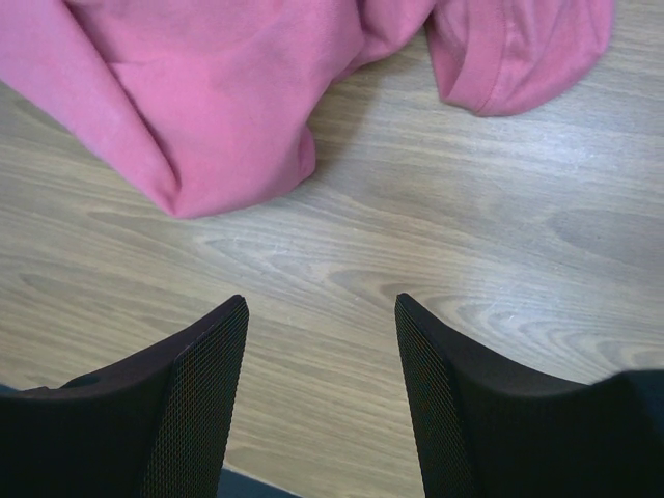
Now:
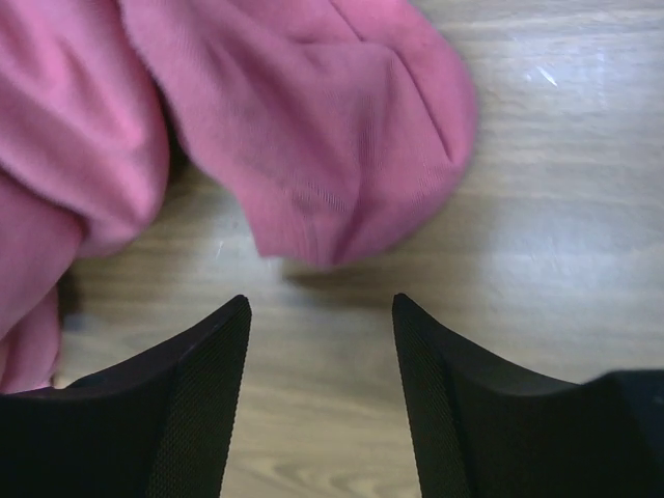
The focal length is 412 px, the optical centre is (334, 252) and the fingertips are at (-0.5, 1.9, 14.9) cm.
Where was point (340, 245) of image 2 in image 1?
[509, 97]
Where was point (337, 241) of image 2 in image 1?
[511, 92]
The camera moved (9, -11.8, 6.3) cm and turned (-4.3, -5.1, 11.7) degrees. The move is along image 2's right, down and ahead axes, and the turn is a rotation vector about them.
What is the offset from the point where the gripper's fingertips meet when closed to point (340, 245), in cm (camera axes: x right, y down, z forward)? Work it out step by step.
In image 1: (509, 97)
Lens distortion: small
Corrected for the turn = (509, 97) rotated by (4.3, 5.1, -11.7) degrees = (519, 14)
Parallax in y = 14 - 245 = -231 px
Pixels from centre = 14 - 252 = -238 px
Depth = (focal length × move down - pixels from centre × move ahead) / parallax = (412 × (-11.8) - (-238) × 6.3) / (-231) = (-4861.6 - (-1499.4)) / (-231) = -3362.2 / (-231) = 14.6 cm
Right of the camera = (x - centre x) × depth / focal length = (340 - 334) × 14.6 / 412 = 0.2 cm
Down from the camera = (y - centre y) × depth / focal length = (245 - 252) × 14.6 / 412 = -0.2 cm
From the fingertips = (right, down, depth) - fingertips = (0.2, -0.2, 14.6) - (-0.5, 1.9, 14.9) = (0.7, -2.1, -0.3) cm
Between the fingers? maybe
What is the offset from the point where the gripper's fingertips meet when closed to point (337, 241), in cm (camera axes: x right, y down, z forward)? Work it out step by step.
In image 1: (511, 92)
Lens distortion: small
Corrected for the turn = (511, 92) rotated by (4.3, 5.1, -11.7) degrees = (521, 8)
Parallax in y = 8 - 241 = -233 px
Pixels from centre = 8 - 252 = -244 px
Depth = (focal length × move down - pixels from centre × move ahead) / parallax = (412 × (-11.8) - (-244) × 6.3) / (-233) = (-4861.6 - (-1537.2)) / (-233) = -3324.4 / (-233) = 14.3 cm
Right of the camera = (x - centre x) × depth / focal length = (337 - 334) × 14.3 / 412 = 0.1 cm
Down from the camera = (y - centre y) × depth / focal length = (241 - 252) × 14.3 / 412 = -0.4 cm
From the fingertips = (right, down, depth) - fingertips = (0.1, -0.4, 14.3) - (-0.5, 1.9, 14.9) = (0.6, -2.3, -0.6) cm
Between the fingers? no
